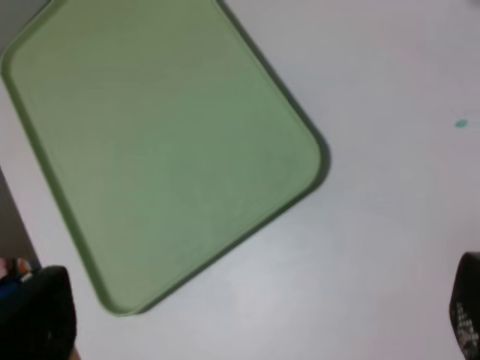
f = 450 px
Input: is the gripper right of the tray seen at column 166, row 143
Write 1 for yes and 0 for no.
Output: 1
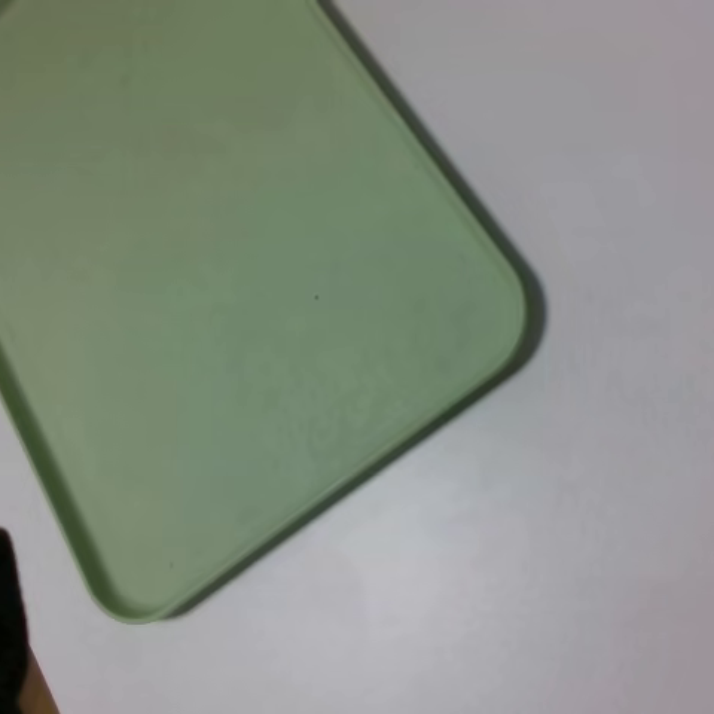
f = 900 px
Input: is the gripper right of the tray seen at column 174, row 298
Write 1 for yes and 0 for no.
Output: 1
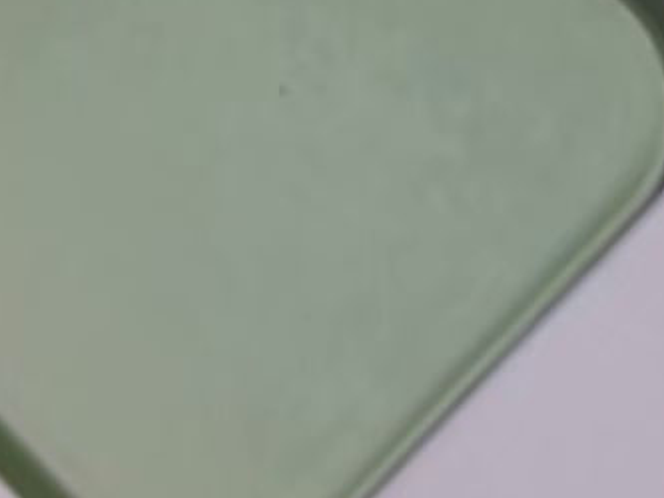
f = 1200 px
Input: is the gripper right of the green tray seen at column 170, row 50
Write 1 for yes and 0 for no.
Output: 1
